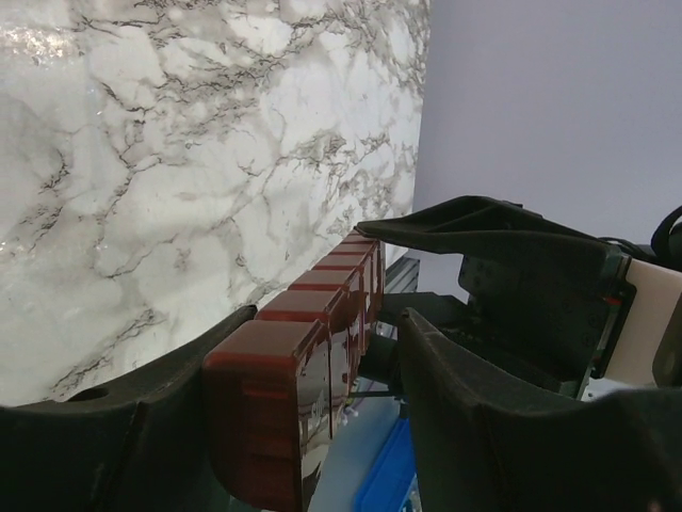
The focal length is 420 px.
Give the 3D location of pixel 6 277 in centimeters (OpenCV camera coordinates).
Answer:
(-14.7, 0.7, 18.0)

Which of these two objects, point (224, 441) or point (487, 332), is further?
point (487, 332)

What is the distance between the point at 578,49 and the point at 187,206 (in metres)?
0.631

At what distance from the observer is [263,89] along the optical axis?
315 mm

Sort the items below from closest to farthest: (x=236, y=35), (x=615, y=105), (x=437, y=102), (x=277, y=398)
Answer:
1. (x=277, y=398)
2. (x=236, y=35)
3. (x=615, y=105)
4. (x=437, y=102)

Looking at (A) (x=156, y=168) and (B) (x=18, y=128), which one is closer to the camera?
(B) (x=18, y=128)

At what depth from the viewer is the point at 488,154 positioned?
708 mm

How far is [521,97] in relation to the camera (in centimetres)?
66.2

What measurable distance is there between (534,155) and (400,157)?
0.230 metres

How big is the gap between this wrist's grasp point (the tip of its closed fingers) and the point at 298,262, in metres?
0.269

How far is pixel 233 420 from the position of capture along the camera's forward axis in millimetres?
93

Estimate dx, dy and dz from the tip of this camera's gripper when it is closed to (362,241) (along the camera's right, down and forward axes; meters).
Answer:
(0.016, -0.029, 0.062)

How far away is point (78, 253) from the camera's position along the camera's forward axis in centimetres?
20.7

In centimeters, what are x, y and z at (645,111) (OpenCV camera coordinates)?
(44.0, -21.8, 60.3)

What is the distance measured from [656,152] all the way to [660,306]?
578mm

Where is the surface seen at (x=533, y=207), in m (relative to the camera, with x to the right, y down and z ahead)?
(0.321, -0.091, 0.704)

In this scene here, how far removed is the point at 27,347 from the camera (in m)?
0.193

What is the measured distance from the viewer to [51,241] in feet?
0.638

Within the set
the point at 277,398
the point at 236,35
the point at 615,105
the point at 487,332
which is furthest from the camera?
the point at 615,105

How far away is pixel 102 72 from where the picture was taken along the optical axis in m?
0.201

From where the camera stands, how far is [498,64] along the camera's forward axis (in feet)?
2.171

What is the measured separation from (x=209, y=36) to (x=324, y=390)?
23.8cm

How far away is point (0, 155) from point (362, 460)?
2.410 feet

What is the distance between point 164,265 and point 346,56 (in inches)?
11.49

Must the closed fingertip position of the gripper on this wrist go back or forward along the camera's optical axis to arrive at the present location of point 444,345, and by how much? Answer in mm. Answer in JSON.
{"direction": "back", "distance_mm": 46}

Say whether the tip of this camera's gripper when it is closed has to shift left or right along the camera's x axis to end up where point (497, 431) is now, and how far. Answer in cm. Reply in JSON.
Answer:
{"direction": "right", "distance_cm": 2.6}

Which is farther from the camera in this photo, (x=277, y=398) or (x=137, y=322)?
(x=137, y=322)
